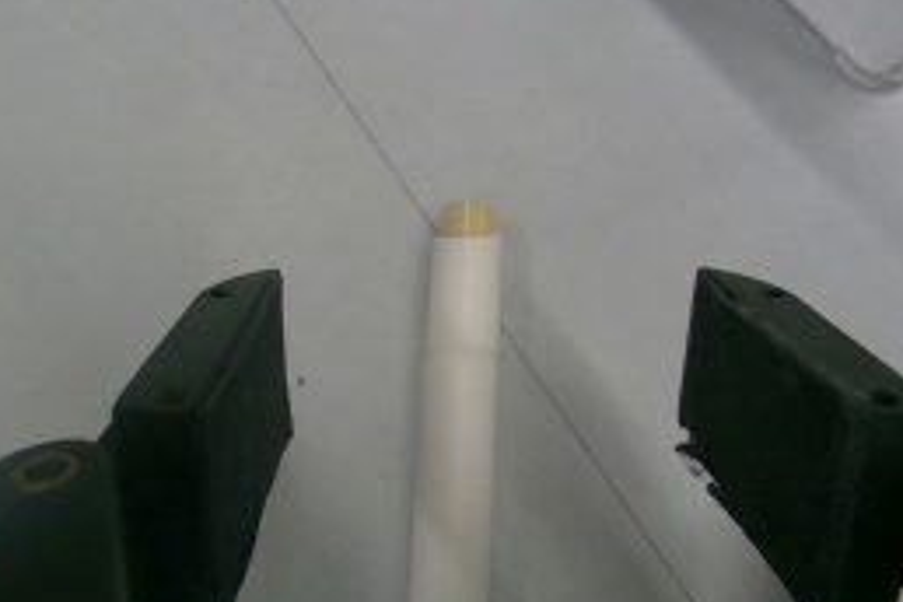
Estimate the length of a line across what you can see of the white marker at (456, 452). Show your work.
Actual span ≈ 1.3 cm
Endpoints: (417, 450), (494, 454)
Span in pixels = √((494 - 417)² + (454 - 450)²) = 77 px
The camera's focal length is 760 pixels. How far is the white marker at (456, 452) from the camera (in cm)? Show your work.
Distance = focal length · actual span / span in pixels = 760 · 1.3 / 77 = 12.8 cm
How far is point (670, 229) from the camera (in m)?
0.146
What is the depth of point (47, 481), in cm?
6.5
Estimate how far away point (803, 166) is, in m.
0.148
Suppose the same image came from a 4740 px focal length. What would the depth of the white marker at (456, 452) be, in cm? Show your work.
Distance = focal length · actual span / span in pixels = 4740 · 1.3 / 77 = 80.0 cm
